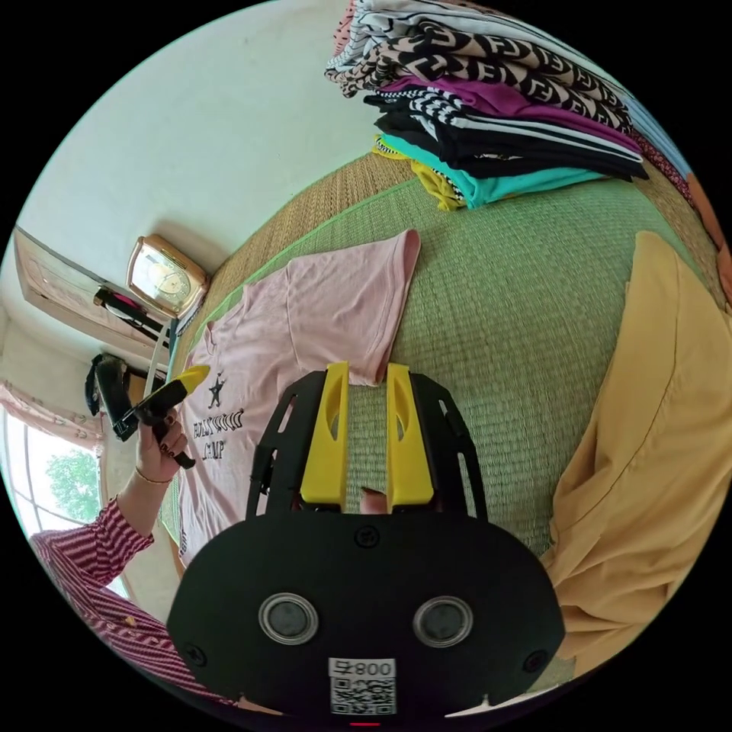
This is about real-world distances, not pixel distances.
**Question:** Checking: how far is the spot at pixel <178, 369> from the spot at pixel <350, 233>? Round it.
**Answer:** ~30 inches

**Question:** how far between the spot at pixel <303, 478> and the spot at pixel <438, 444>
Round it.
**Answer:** ~2 inches

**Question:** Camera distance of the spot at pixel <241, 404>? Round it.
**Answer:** ~11 inches

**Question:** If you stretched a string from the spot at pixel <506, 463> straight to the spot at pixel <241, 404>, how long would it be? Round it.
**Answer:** ~13 inches

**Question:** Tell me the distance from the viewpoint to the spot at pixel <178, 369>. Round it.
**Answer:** ~24 inches

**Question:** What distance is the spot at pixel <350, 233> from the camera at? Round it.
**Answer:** ~11 inches

